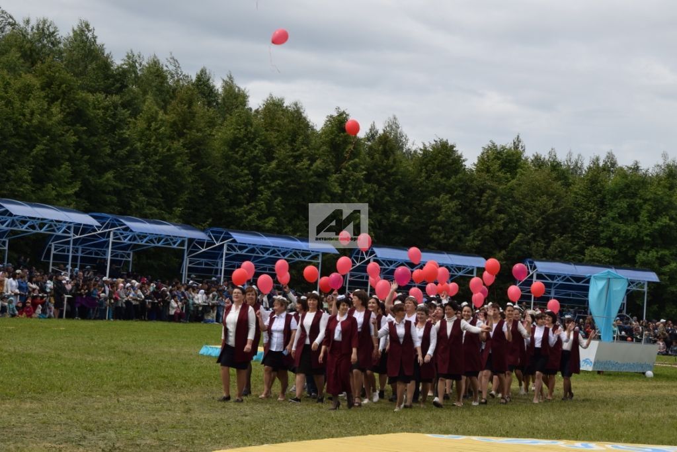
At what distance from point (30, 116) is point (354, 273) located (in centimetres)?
1742

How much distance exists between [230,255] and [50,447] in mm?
36881

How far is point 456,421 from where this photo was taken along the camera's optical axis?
14.1 metres

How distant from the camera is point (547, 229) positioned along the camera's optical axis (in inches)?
2621

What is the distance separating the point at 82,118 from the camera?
49812 millimetres

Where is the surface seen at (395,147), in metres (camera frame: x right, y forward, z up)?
(3.84, 66.38, 5.24)

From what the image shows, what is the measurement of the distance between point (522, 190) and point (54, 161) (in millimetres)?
33358

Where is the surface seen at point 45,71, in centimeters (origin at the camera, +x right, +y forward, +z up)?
(-1516, 5109, 800)

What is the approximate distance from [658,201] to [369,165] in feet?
66.0

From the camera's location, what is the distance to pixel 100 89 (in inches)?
2323

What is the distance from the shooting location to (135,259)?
161 ft

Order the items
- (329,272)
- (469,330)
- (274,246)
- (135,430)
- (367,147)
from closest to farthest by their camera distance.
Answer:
(135,430), (469,330), (274,246), (329,272), (367,147)

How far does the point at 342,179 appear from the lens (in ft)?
197

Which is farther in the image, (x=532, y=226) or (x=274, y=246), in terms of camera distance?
(x=532, y=226)

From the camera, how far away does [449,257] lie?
50.1 meters

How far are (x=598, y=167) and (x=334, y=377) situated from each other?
63.9m

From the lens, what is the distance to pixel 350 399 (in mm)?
15250

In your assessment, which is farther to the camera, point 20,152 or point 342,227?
point 342,227

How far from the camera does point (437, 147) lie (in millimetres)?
66938

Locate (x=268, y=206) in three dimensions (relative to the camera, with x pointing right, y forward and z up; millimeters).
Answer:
(-3998, 56125, 1089)

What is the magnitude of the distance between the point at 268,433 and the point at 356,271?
4043 cm

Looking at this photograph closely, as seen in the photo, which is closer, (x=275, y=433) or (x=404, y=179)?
(x=275, y=433)

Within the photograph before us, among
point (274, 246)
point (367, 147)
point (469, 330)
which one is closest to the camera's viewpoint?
point (469, 330)
